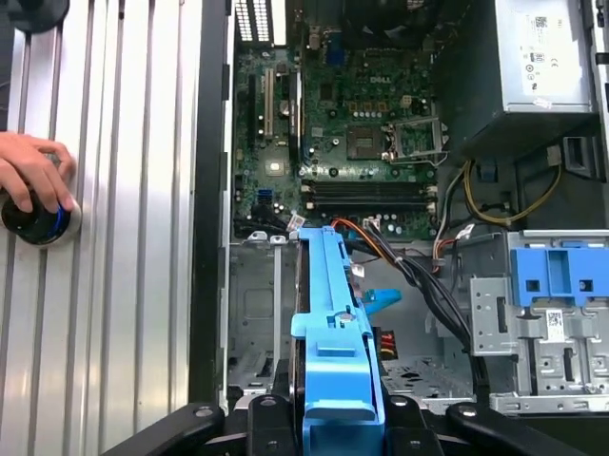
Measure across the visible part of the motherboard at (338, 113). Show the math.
True span: about 21.2 cm
Edge pixels: (336, 216), (341, 44)
Apparent span = sqrt((341 - 336)^2 + (216 - 44)^2) = 172 px
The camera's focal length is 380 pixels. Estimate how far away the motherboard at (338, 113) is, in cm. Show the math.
Depth = focal length * true span / apparent span = 380 * 21.2 / 172 = 46.8 cm
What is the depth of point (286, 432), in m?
0.095
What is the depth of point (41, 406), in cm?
43.3
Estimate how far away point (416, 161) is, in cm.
44.9
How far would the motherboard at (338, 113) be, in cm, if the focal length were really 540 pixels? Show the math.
Depth = focal length * true span / apparent span = 540 * 21.2 / 172 = 66.6 cm
